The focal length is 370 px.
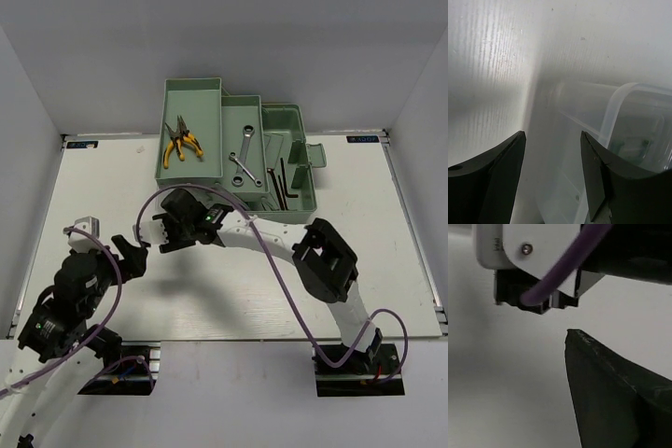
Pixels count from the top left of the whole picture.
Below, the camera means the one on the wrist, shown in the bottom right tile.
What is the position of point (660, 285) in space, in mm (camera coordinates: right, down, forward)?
(132, -68, 528)

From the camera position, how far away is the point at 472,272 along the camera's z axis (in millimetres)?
371

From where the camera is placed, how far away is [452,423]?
0.338m

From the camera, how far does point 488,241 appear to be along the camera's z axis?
0.150 meters

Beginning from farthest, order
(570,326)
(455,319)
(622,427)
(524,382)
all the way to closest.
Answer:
(570,326) → (524,382) → (455,319) → (622,427)

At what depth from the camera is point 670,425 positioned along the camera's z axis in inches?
2.83

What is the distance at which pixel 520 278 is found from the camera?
165 millimetres

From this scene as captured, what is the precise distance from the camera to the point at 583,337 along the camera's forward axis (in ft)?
0.443

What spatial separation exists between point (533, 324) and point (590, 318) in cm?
7.9

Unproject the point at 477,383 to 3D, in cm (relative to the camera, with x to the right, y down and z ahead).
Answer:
(-7.9, 4.6, 35.8)

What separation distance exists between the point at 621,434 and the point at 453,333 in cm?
28.0

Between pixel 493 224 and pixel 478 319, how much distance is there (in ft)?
0.749

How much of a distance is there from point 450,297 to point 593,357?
10.51 inches

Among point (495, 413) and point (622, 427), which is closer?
point (622, 427)

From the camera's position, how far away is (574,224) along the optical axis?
0.508ft

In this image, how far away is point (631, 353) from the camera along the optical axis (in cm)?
47.7

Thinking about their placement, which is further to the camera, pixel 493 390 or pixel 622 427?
pixel 493 390

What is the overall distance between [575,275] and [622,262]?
30mm

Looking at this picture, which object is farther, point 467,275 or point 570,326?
point 570,326

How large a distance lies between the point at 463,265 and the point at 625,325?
21.7 centimetres

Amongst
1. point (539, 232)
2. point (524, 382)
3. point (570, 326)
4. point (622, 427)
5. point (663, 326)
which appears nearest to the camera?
point (622, 427)

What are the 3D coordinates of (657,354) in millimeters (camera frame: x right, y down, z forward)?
(119, 22, 502)

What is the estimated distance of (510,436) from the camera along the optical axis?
37.0 centimetres
